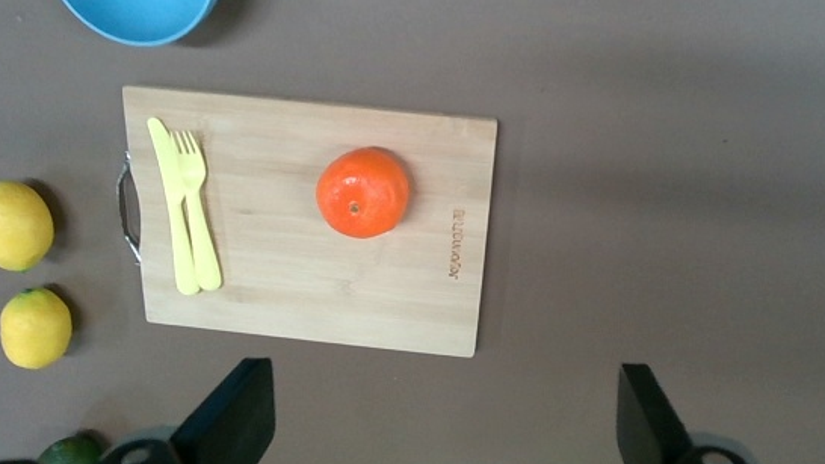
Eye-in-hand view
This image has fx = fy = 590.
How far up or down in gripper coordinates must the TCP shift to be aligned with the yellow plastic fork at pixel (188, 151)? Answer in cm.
up 5.1
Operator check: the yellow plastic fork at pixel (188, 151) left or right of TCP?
left
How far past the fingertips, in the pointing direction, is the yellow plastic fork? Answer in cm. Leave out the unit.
36.1
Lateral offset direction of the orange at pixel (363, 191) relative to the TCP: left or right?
left
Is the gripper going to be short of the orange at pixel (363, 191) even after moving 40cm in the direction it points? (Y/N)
N.
